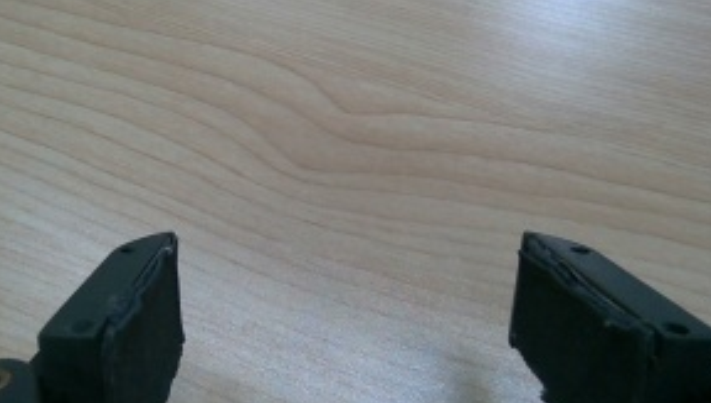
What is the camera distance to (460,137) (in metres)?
0.163

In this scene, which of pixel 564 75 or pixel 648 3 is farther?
pixel 648 3

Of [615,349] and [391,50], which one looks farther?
[391,50]

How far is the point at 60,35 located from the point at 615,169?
0.187 metres

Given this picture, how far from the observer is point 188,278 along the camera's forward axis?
13.3 centimetres

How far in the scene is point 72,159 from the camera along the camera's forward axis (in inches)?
6.06

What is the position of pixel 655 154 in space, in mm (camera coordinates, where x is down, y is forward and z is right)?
(-13, 163, 85)

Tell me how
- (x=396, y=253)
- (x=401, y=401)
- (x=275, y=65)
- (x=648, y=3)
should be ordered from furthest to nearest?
(x=648, y=3)
(x=275, y=65)
(x=396, y=253)
(x=401, y=401)

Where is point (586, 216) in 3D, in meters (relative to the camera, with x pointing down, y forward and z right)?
(0.004, 0.149, 0.061)

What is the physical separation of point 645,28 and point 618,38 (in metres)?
0.011

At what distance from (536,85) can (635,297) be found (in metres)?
0.113

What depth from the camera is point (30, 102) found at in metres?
0.167

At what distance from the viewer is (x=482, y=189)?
15.3cm

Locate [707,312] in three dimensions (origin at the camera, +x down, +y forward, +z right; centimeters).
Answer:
(2.7, 13.5, 8.3)

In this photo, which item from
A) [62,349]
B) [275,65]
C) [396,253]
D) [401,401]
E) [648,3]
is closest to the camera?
[62,349]

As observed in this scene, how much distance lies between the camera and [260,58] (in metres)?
0.181

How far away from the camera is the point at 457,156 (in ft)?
0.523

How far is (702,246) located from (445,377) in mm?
77

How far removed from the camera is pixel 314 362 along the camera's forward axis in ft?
0.400

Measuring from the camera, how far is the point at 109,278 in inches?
2.96

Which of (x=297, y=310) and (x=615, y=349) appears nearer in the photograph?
(x=615, y=349)

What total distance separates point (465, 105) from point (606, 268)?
0.095m

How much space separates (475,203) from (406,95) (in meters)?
0.044
